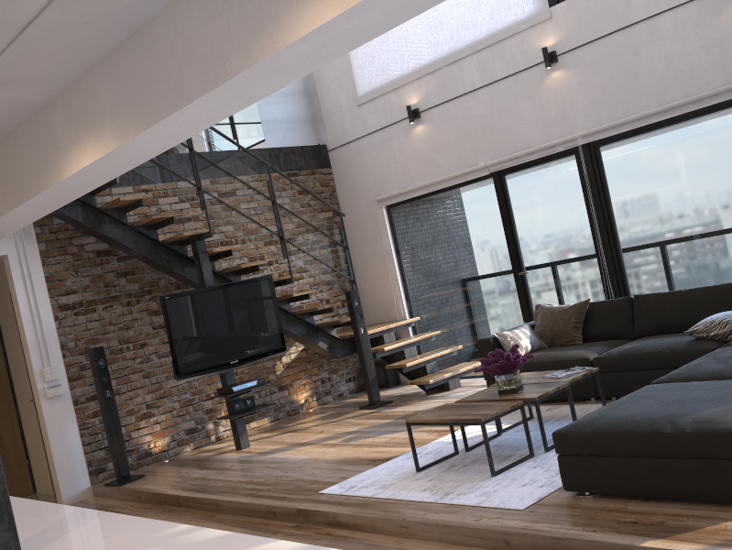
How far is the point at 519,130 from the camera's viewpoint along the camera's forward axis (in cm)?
775

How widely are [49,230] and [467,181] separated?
13.4 feet

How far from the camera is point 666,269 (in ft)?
23.0

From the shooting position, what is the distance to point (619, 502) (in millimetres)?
3862

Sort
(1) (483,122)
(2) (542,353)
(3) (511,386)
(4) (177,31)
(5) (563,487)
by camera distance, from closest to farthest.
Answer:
(4) (177,31), (5) (563,487), (3) (511,386), (2) (542,353), (1) (483,122)

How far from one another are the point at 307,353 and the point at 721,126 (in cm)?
478

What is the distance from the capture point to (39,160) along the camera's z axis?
4843mm

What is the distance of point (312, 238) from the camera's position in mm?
8108

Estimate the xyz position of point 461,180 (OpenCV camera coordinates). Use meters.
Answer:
(0.97, -0.97, 8.33)

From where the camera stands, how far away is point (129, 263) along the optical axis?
7.78m

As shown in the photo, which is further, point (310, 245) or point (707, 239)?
point (310, 245)

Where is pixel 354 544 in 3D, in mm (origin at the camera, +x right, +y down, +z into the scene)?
(-65, 1462, 4387)

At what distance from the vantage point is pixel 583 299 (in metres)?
7.64

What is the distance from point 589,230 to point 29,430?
6.01 metres

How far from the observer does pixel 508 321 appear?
8274mm

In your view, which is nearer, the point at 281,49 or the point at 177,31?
the point at 281,49

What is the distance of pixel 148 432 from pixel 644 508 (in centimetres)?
518

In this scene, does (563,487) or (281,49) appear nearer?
(281,49)

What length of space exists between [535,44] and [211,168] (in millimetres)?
3171

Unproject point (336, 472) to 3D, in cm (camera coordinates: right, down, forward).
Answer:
(-21, 139, 570)

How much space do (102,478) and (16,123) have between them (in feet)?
12.0

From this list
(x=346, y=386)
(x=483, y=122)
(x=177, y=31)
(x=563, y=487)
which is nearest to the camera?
(x=177, y=31)

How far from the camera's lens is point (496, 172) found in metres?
8.09
